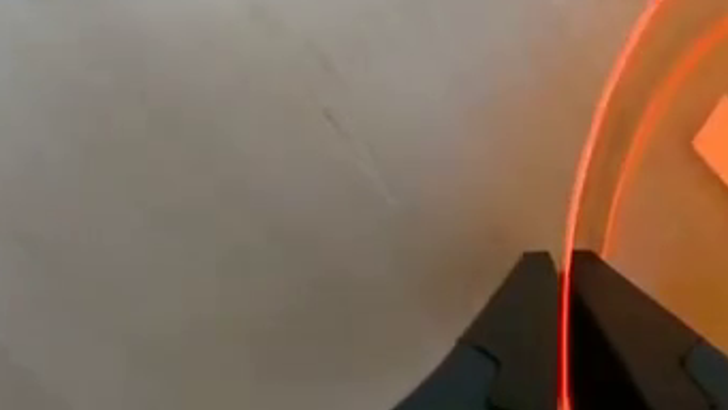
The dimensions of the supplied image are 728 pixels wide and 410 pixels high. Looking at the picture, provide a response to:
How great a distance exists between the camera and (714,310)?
12.0 cm

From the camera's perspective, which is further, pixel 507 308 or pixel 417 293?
pixel 417 293

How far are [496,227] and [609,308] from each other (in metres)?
0.03

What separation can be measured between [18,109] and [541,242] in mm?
76

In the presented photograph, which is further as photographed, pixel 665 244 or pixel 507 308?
pixel 665 244

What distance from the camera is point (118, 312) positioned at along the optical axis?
10.0 cm

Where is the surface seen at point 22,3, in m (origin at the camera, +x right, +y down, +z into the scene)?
(-0.041, -0.025, 0.094)

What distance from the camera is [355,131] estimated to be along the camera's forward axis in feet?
0.34

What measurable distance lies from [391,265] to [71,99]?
4.8 centimetres

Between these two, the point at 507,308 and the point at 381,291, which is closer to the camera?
the point at 507,308

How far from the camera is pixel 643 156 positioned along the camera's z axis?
0.12 metres

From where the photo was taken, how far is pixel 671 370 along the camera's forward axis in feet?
0.21

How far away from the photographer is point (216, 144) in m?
0.10

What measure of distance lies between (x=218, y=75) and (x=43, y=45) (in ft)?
0.07

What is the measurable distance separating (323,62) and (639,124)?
55 mm

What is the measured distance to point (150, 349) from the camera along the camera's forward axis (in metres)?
0.10

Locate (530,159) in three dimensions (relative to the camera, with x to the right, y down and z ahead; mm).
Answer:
(27, -7, 110)

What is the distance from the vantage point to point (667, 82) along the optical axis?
0.12 m

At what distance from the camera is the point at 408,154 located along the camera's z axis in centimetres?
10.6

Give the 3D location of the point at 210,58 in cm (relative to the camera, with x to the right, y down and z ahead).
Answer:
(-2.0, -2.0, 9.9)

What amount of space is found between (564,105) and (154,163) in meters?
0.06
